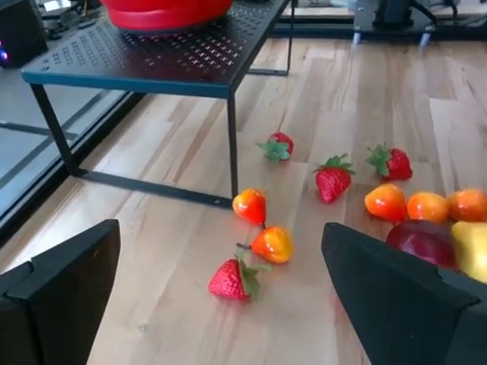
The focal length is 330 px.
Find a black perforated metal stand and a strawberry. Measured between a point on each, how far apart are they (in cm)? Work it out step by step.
Black perforated metal stand: pixel (194, 64), depth ≈ 28.5 cm
Strawberry: pixel (333, 171), depth ≈ 32.3 cm
Offset in the image plane ≈ 16.5 cm
Depth offset = 32.3 - 28.5 = 3.8 cm
Distance = sqrt(offset in the image plane^2 + depth offset^2) = sqrt(16.5^2 + 3.8^2) = 16.9 cm
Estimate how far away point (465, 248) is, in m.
0.244
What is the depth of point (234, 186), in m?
0.321
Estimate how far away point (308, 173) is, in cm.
36.3
